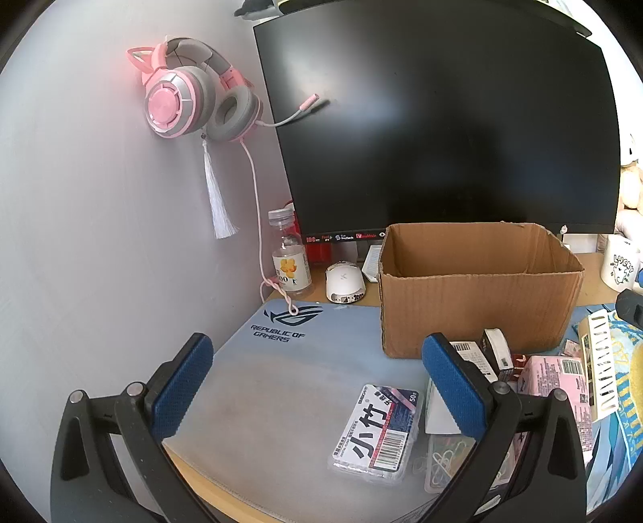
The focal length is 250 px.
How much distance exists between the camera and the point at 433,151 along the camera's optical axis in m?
0.270

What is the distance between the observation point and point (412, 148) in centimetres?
27.6

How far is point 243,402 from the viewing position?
0.226 metres

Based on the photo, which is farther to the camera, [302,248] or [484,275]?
[302,248]

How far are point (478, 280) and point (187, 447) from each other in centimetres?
31.0

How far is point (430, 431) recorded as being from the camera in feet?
0.449

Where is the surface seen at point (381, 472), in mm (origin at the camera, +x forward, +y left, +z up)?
(116, -42, -137)

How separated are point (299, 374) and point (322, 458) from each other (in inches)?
4.20

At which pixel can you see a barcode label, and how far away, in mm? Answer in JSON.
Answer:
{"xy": [390, 450], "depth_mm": 130}

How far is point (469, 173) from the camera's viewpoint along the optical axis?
269 millimetres

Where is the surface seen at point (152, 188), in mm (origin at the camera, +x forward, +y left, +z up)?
(253, 210, 95)

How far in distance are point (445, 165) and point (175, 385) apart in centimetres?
34.2

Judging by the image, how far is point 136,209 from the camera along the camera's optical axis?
0.234 meters

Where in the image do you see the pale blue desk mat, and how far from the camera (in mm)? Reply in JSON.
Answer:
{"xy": [281, 362], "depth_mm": 277}

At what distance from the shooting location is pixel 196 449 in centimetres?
16.8

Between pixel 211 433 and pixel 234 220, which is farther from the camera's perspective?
pixel 234 220

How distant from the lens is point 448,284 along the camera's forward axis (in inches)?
7.29

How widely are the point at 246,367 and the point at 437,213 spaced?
31.9cm

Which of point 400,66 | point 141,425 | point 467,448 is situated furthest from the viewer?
point 400,66
